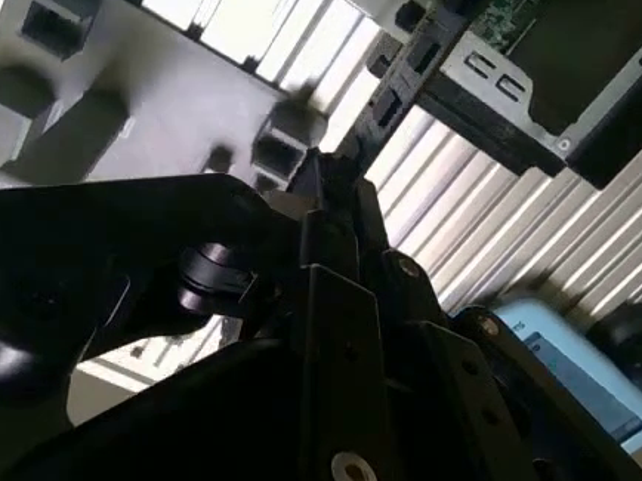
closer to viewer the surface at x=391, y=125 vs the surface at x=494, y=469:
the surface at x=494, y=469
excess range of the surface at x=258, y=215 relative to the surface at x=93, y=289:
3.5 centimetres
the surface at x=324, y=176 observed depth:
14.9 centimetres
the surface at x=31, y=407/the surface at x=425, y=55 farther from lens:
the surface at x=425, y=55
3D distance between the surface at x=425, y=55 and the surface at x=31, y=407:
11.9 centimetres
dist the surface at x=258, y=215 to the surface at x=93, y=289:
4.0 centimetres
